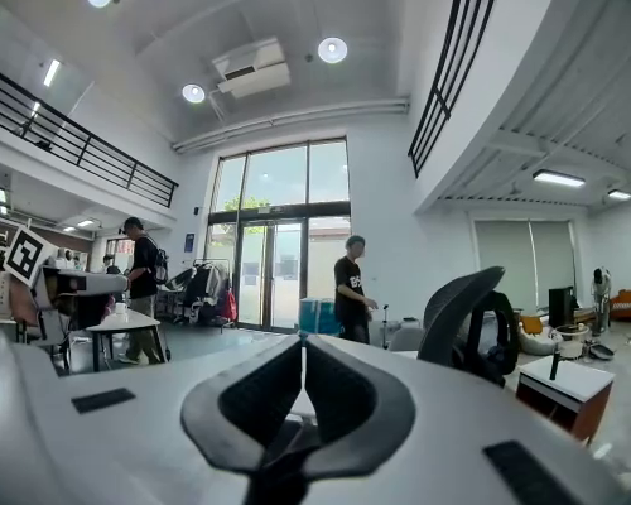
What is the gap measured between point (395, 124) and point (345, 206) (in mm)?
2210

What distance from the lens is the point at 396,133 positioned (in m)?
3.46

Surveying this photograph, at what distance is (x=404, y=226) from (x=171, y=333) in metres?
4.60

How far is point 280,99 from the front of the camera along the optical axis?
3.86 m

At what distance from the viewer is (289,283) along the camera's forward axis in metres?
3.74

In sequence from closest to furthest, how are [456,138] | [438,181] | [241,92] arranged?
[456,138] → [438,181] → [241,92]

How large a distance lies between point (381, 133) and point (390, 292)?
324.3cm

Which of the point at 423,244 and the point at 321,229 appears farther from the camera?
the point at 321,229

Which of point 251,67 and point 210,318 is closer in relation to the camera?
point 251,67

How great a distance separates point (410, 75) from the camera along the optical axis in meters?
2.51

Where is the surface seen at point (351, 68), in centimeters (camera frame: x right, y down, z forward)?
(81.9, -392.6, 306.6)

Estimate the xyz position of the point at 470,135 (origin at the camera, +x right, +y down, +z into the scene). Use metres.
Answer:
(1.378, -1.001, 1.253)

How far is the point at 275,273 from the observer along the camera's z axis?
3.83 metres

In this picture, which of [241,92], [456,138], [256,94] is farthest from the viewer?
[256,94]

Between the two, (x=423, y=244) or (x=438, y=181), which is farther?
(x=423, y=244)

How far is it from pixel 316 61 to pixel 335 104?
3.500 ft

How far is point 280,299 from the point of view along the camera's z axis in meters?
3.73

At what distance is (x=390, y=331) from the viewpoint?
2.77 m

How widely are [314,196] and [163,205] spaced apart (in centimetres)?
392.2

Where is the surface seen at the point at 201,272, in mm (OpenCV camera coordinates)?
(-2414, 440, 3681)

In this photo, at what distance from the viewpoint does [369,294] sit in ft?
10.54

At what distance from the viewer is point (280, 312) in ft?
12.12

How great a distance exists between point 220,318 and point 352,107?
5.23 metres
